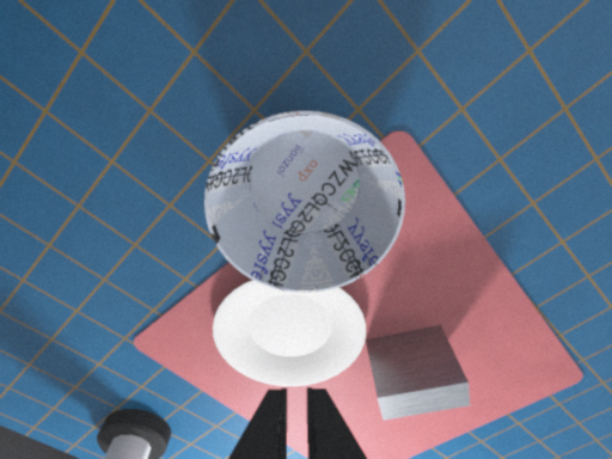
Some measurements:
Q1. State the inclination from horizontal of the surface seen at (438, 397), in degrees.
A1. 0

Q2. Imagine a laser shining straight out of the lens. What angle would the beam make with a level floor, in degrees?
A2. 61

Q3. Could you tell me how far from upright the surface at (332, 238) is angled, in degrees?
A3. 24

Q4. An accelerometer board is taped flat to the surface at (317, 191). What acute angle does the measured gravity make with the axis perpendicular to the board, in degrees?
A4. 0

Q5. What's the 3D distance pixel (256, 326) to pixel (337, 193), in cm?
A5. 18

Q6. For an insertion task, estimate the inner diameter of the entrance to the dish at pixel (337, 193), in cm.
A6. 14

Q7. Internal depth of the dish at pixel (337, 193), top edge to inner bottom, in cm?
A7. 6

